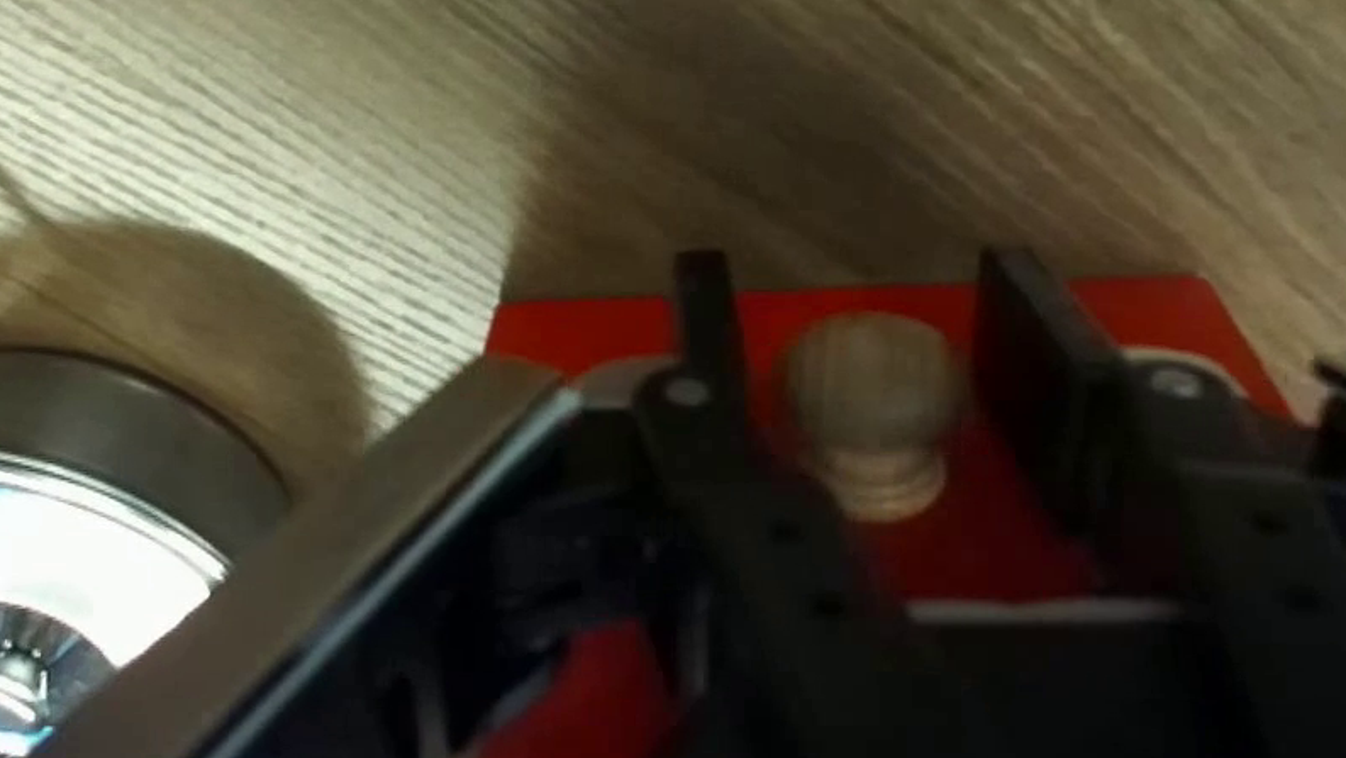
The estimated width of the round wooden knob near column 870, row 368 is 0.023 m.
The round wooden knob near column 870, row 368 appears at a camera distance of 0.167 m.
